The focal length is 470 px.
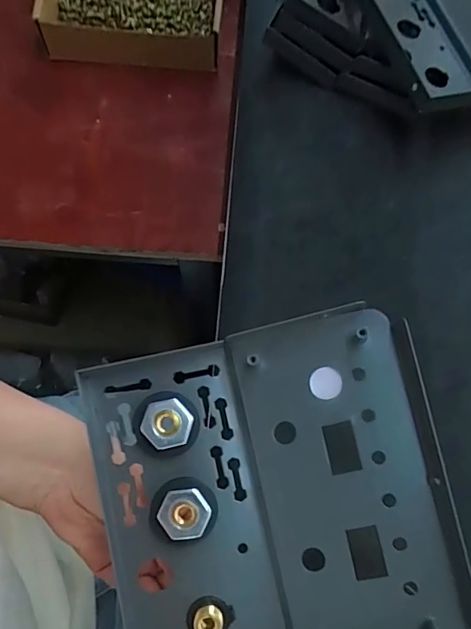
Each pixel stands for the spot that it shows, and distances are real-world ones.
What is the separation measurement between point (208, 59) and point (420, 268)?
12.19 inches

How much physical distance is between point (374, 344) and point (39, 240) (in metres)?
0.343

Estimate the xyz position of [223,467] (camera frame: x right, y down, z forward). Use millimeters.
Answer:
(-6, 75, 218)

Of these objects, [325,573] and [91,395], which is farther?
[91,395]

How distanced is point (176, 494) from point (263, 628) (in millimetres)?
76

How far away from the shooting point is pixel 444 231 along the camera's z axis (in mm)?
387

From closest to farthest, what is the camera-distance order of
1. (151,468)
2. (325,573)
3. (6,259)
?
(325,573)
(151,468)
(6,259)

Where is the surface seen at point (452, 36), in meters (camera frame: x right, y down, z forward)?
(0.184, -0.229, 0.436)

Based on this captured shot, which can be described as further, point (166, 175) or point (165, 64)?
point (165, 64)

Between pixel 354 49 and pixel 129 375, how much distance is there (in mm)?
353

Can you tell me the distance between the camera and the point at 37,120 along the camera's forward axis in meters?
0.501

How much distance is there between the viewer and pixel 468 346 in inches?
13.83

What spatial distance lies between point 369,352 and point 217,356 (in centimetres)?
7.4

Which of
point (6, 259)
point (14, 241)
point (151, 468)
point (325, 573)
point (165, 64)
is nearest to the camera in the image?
point (325, 573)

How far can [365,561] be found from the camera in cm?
19.2

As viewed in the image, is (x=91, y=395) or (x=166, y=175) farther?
(x=166, y=175)

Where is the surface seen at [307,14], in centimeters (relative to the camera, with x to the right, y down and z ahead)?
(6.0, -23.9, 42.9)

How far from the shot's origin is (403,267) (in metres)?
0.376

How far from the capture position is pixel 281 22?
437 mm

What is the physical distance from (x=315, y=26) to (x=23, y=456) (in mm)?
407

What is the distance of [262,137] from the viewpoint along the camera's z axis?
1.423ft

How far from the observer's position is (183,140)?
497mm

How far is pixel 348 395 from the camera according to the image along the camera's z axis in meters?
0.212
